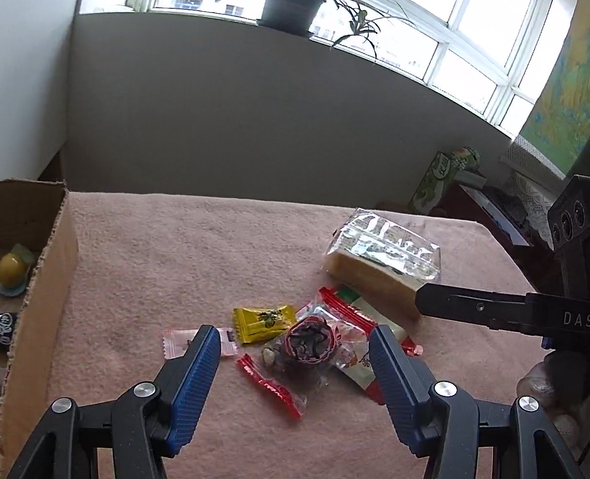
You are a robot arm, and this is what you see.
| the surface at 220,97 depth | 63.8 centimetres. |
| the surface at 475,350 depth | 25.3 centimetres. |
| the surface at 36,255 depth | 18.0 centimetres. |
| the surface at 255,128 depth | 71.9 centimetres. |
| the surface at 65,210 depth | 15.6 centimetres. |
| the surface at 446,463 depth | 4.5 centimetres. |
